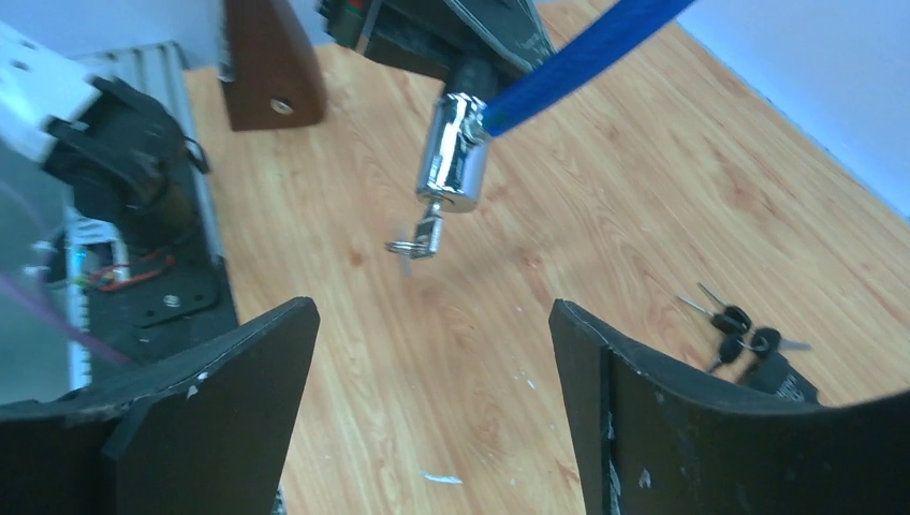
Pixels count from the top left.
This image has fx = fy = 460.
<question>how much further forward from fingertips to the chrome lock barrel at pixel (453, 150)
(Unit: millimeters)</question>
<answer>56</answer>
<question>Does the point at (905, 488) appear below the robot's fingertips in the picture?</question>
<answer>yes</answer>
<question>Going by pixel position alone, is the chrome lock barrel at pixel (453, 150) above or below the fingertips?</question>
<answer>above</answer>
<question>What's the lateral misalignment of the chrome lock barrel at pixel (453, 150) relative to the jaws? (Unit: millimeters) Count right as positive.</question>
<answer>7</answer>
